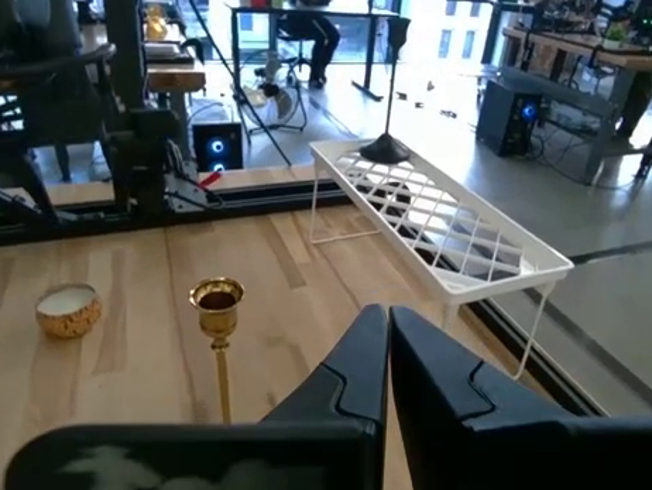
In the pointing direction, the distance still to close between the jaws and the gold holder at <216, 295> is 161 millimeters.
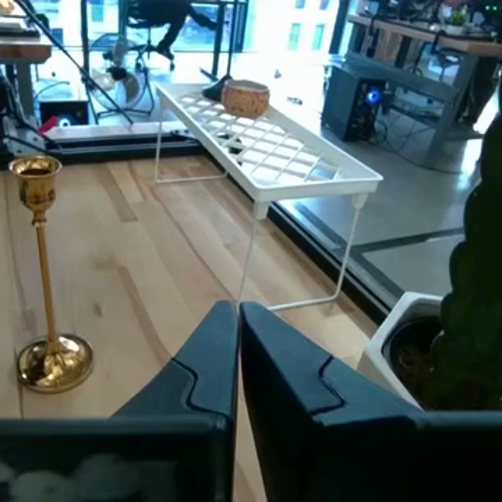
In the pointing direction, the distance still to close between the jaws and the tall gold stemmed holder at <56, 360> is 233 millimeters.
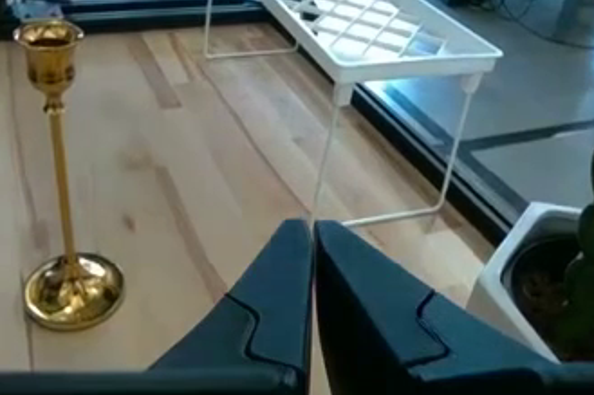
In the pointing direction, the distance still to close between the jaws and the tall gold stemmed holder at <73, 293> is 230 millimeters.
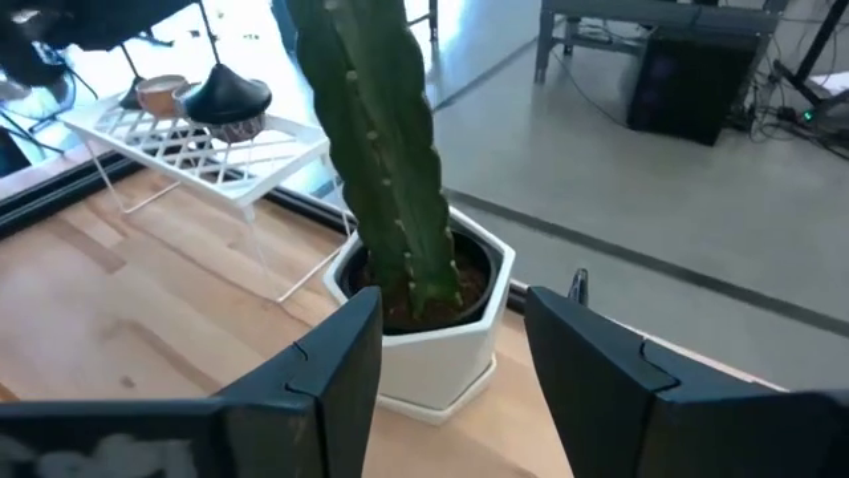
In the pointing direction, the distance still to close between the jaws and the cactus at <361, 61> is 132 millimeters.
